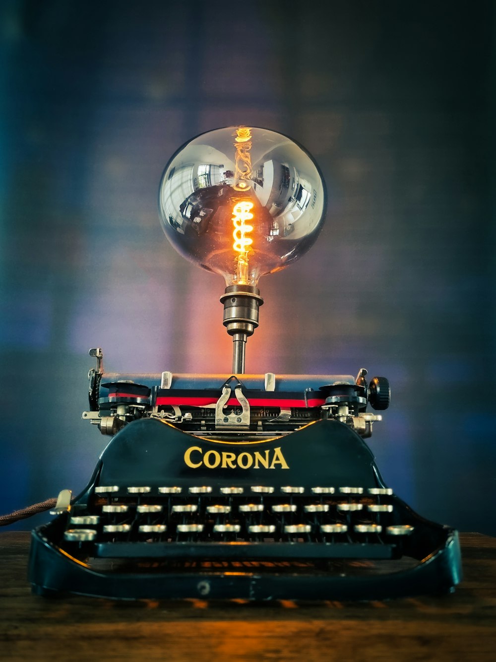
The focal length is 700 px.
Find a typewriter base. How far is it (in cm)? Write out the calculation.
Location: (237, 553)
Endpoints: (35, 529), (456, 536)
Span in the image = √((456 - 35)² + (536 - 529)²) = 421 px
Actual span ≈ 25.4 cm
Depth = focal length × actual span / span in the image = 700 × 25.4 / 421 = 42.2 cm
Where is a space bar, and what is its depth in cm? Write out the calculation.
Location: (243, 549)
Endpoints: (94, 549), (394, 552)
Span in the image = √((394 - 94)² + (552 - 549)²) = 300 px
Actual span ≈ 17.7 cm
Depth = focal length × actual span / span in the image = 700 × 17.7 / 300 = 41.3 cm
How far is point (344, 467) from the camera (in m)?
0.462
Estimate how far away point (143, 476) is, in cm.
45.3
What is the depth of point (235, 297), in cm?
63.6
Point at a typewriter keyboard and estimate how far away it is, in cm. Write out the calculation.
Location: (238, 519)
Endpoints: (69, 519), (412, 527)
Span in the image = √((412 - 69)² + (527 - 519)²) = 343 px
Actual span ≈ 21.6 cm
Depth = focal length × actual span / span in the image = 700 × 21.6 / 343 = 44.1 cm
